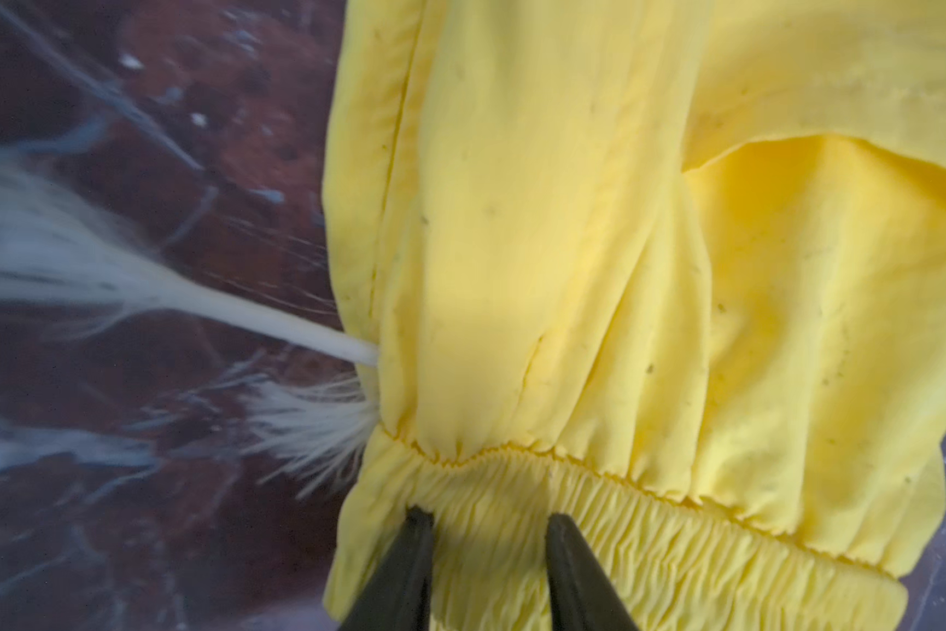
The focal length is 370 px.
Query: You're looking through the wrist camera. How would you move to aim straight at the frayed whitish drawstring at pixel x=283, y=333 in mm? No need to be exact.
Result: Left by 53 mm, up by 44 mm.
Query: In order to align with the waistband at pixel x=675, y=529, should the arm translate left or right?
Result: Right.
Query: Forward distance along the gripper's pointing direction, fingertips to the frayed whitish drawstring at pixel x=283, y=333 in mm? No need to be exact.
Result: 22 mm.
